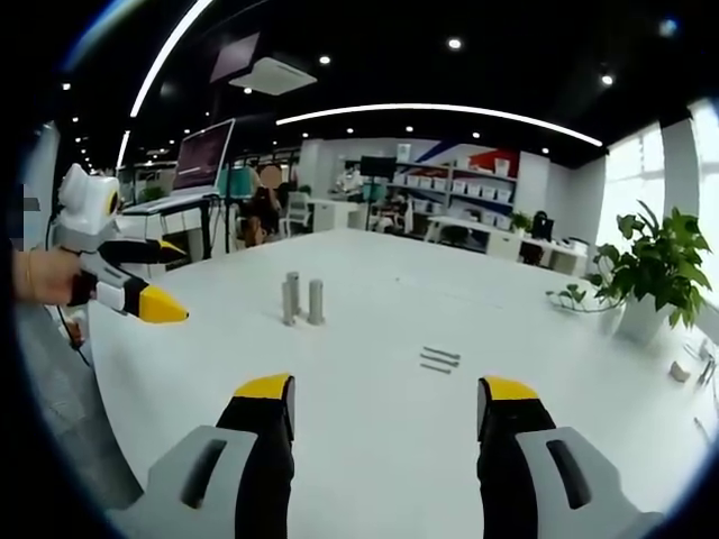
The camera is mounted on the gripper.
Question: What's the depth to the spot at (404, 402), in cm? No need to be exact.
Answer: approx. 22 centimeters

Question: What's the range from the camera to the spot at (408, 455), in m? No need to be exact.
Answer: approx. 0.16 meters

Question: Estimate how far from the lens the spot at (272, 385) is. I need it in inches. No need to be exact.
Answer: approx. 5 inches

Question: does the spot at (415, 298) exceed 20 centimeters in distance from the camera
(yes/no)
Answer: yes

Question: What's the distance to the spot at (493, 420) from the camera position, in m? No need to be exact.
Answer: approx. 0.09 meters

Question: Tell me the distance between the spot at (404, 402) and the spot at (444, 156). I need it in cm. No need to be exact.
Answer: approx. 583 centimeters

